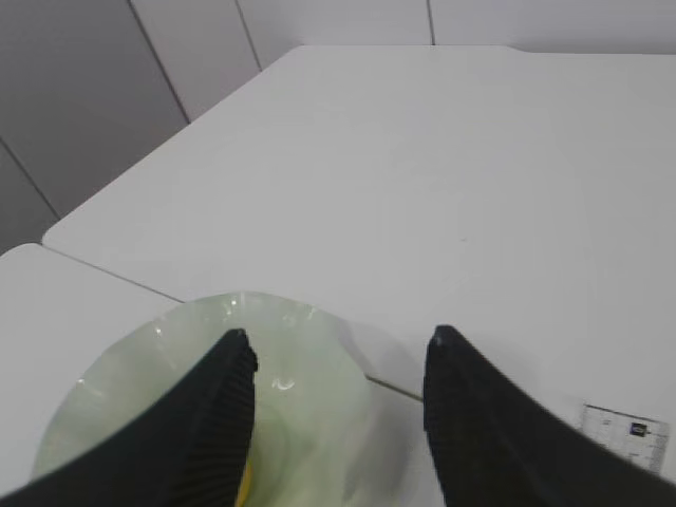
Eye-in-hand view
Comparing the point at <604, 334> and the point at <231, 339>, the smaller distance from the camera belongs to the point at <231, 339>.
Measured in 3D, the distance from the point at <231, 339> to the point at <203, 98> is 126 cm.
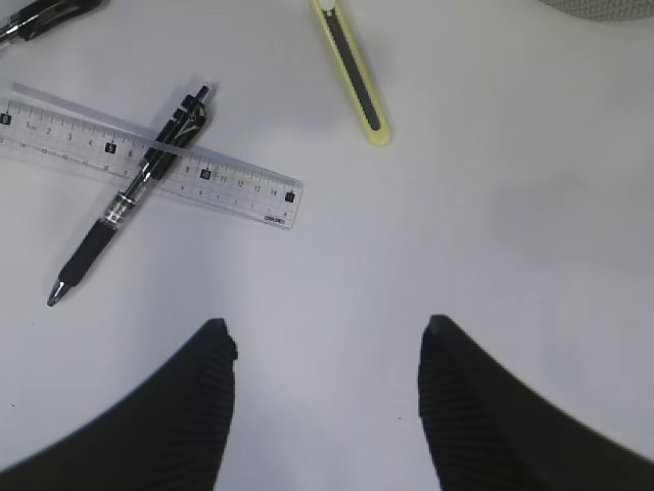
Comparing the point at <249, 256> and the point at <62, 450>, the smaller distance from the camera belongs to the point at <62, 450>.
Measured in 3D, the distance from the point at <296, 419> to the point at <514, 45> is 26 cm.
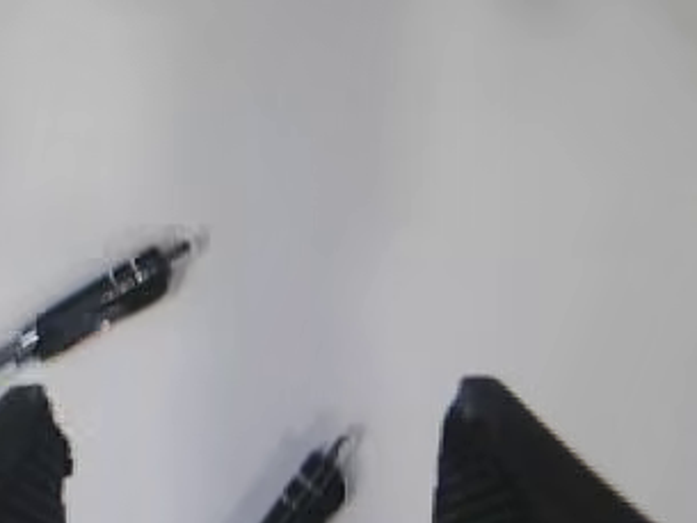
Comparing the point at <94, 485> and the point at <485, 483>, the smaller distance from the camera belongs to the point at <485, 483>.
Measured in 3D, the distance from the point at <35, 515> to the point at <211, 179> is 24 cm.
